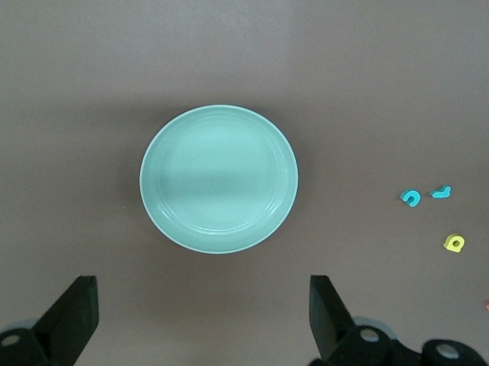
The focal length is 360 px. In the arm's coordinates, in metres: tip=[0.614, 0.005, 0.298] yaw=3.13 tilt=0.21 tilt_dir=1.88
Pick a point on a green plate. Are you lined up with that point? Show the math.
Green plate: at (219, 178)
Going straight down, the gripper lands at: (202, 129)
Offset right in the picture ≈ 0.019 m
Offset up in the picture ≈ -0.066 m
Picture right, in the arm's axes = (cos(yaw), sin(yaw)) = (cos(3.13), sin(3.13)) = (-1.000, 0.012)
Picture up, in the arm's axes = (-sin(yaw), cos(yaw)) = (-0.012, -1.000)
Move = offset right * picture right + offset up * picture up = 0.019 * (-1.000, 0.012) + (-0.066) * (-0.012, -1.000) = (-0.018, 0.066) m
New position = tip + move = (0.614, 0.005) + (-0.018, 0.066) = (0.596, 0.071) m
Length of the move = sqrt((-0.018)^2 + 0.066^2) = 0.068 m
Lined up (within 0.02 m)? 0.068 >= 0.02, so no
